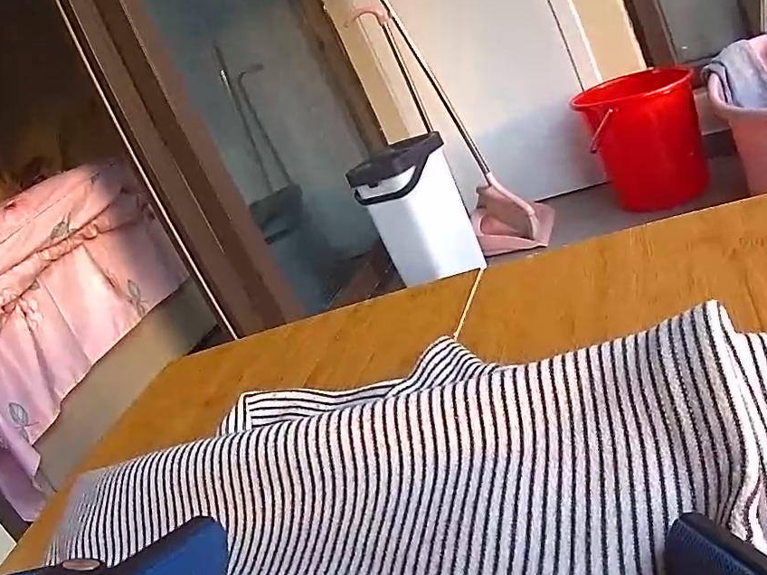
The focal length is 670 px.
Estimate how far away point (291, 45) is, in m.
1.801
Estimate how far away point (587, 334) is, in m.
0.283
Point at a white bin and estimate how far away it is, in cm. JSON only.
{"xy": [409, 193], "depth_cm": 152.5}
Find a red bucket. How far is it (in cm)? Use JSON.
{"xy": [640, 115], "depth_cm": 149.8}
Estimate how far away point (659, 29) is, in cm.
166.7
